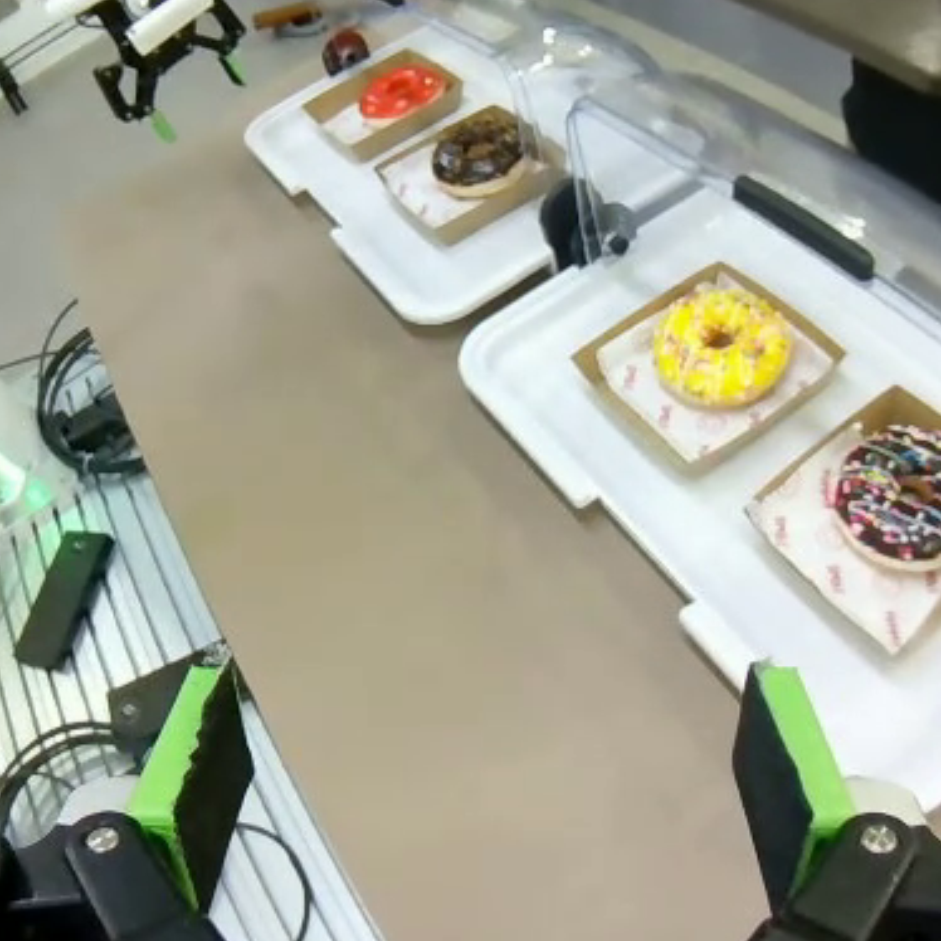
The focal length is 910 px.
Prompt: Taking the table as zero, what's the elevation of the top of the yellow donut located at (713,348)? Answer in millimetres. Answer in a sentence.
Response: Its top is 39 mm up.

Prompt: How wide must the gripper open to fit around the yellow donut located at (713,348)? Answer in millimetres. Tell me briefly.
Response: Probably around 94 mm.

